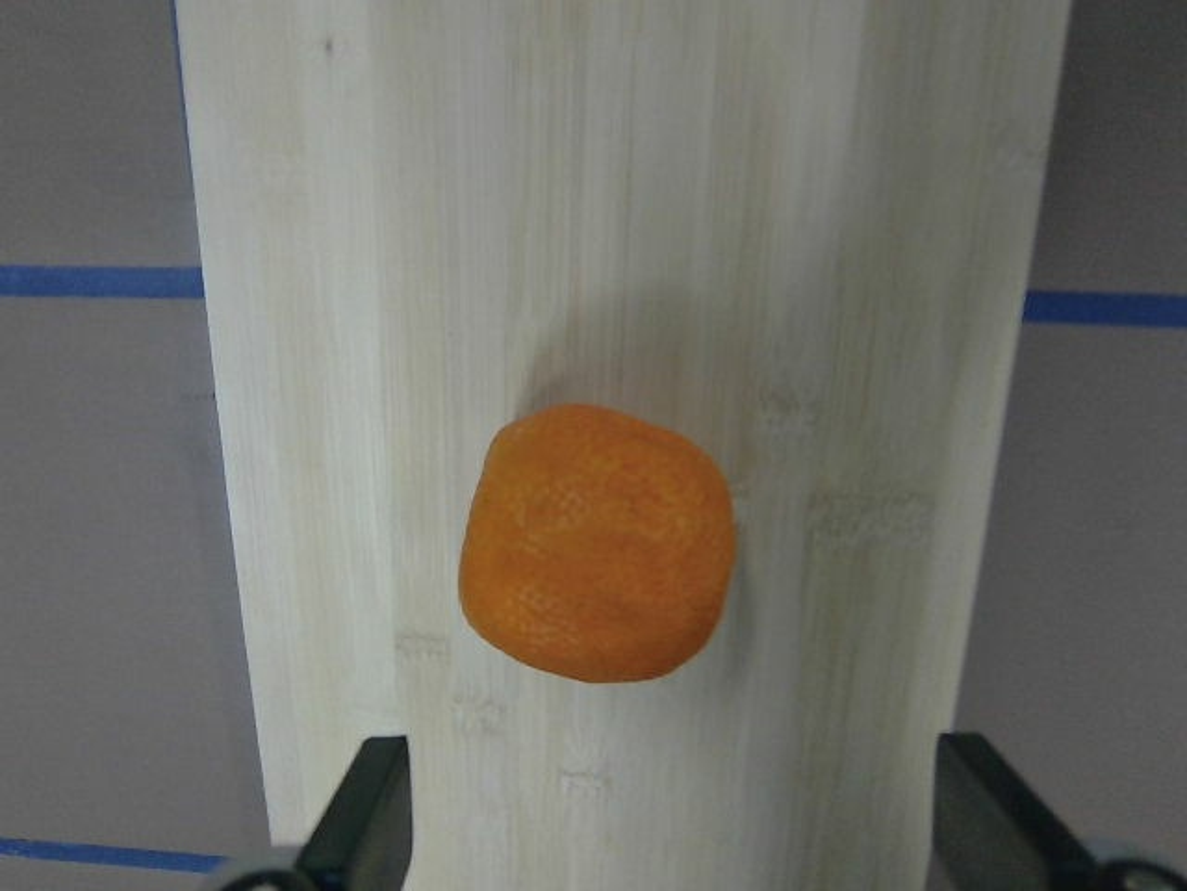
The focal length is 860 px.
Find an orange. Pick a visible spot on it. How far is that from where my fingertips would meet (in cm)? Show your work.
Where the fingertips would meet: at (665, 757), depth ≈ 16.0 cm
Orange: at (599, 533), depth ≈ 20.8 cm
Forward = object depth − fingertip depth = 20.8 − 16.0 = 4.8 cm
Right of the fingertips ≈ -1.2 cm
Down from the fingertips ≈ -3.7 cm
Straight-line distance = √(forward² + right² + down²) = √(4.8² + (-1.2)² + (-3.7)²) = 6.2 cm
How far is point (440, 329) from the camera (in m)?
0.257
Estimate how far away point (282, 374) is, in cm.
26.6
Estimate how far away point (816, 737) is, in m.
0.292
